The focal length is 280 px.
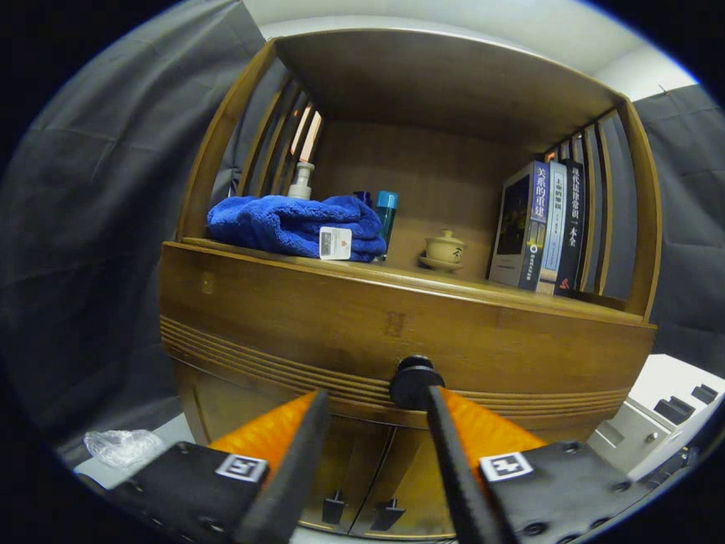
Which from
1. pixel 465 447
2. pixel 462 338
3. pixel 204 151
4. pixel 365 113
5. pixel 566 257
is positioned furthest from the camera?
pixel 365 113

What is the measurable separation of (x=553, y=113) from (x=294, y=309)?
58.1 cm

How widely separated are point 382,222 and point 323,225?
25.8 centimetres

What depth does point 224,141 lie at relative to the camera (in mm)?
284

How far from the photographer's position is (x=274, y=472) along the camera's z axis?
0.207 ft

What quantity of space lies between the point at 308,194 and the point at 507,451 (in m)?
0.548

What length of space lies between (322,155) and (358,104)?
0.578ft

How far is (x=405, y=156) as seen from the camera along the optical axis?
599mm

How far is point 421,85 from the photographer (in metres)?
0.393

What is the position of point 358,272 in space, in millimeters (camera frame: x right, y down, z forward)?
(-4, 0, 236)

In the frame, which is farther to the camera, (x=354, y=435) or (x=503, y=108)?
(x=503, y=108)

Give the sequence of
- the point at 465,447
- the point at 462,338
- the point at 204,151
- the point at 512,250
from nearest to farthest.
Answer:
the point at 465,447
the point at 462,338
the point at 204,151
the point at 512,250

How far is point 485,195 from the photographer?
0.574 m

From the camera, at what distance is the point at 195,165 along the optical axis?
0.260 m

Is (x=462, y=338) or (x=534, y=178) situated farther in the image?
(x=534, y=178)

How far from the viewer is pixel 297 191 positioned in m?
0.510

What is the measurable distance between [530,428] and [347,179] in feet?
2.113

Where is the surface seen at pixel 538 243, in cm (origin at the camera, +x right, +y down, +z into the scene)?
(28.2, -5.7, 37.5)

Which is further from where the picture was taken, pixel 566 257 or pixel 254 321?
pixel 566 257

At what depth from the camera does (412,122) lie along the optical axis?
22.15 inches

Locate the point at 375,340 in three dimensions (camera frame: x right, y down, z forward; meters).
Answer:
(0.010, 0.066, 0.224)

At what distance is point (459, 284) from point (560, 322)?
108 millimetres

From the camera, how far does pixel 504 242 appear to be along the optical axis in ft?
1.608
